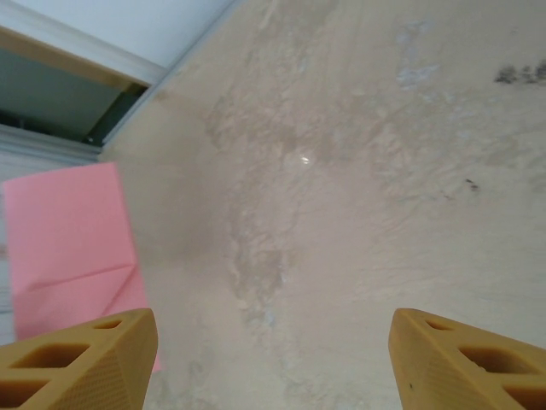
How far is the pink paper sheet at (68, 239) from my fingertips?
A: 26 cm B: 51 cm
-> A
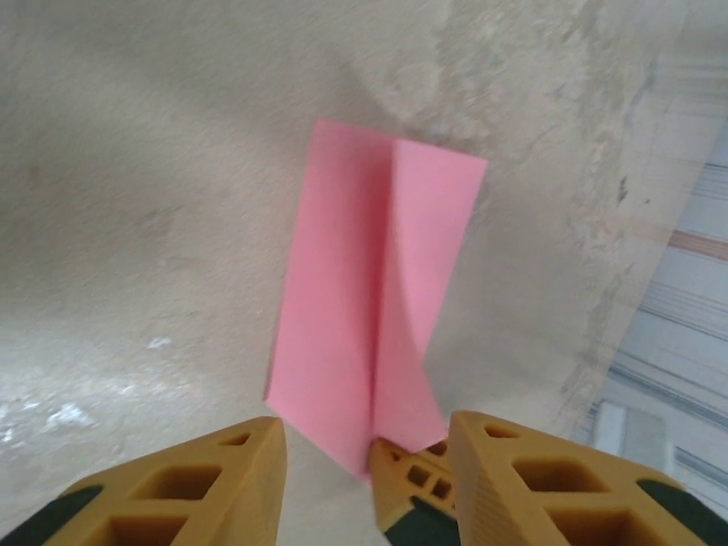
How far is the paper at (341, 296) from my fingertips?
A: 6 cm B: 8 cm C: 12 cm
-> B
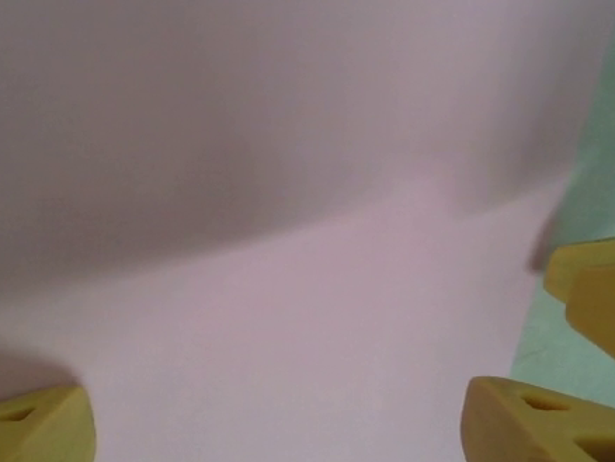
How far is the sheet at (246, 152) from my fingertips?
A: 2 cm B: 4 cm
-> B
